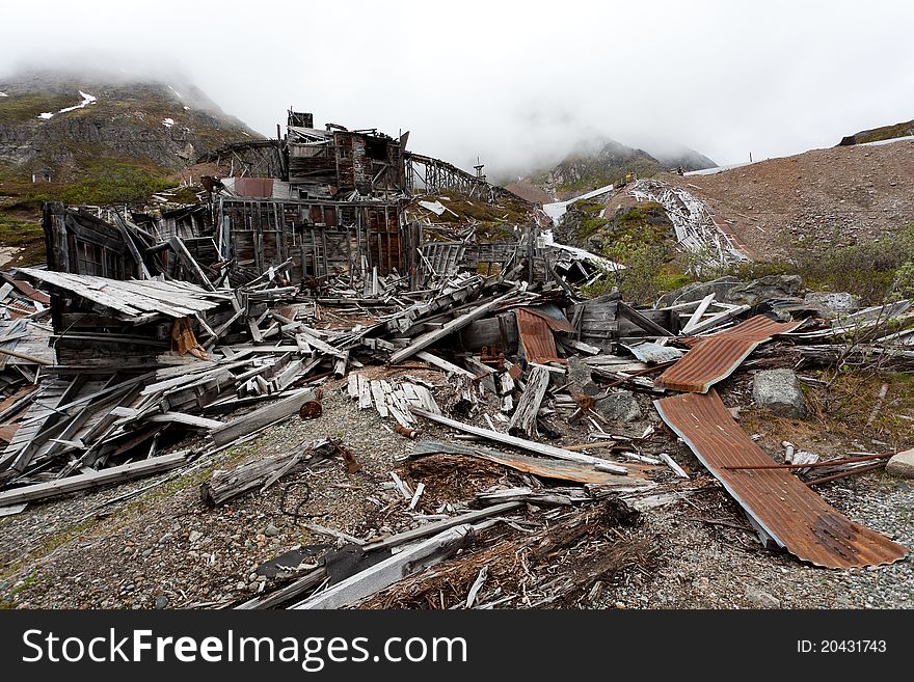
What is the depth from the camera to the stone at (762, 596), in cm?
365.2
